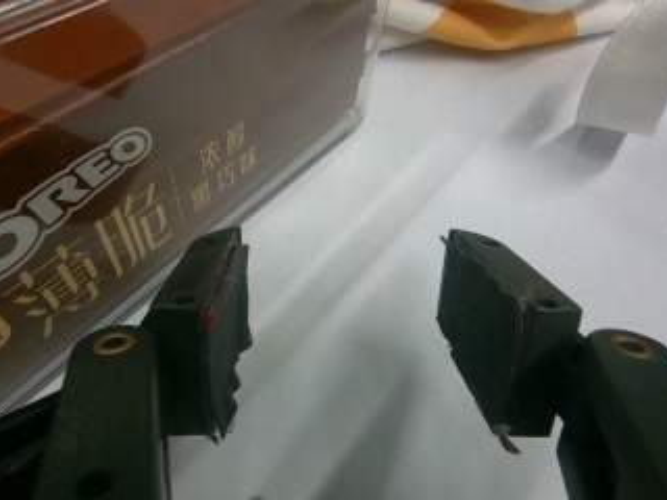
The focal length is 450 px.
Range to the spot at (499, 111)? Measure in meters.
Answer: Approximately 0.188 m
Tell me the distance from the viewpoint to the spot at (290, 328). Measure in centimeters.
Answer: Approximately 12.3 cm
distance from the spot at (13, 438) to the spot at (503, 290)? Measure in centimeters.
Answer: Approximately 7.6 cm
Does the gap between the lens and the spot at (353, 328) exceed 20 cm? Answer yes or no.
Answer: No
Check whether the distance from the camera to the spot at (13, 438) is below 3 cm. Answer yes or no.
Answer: No
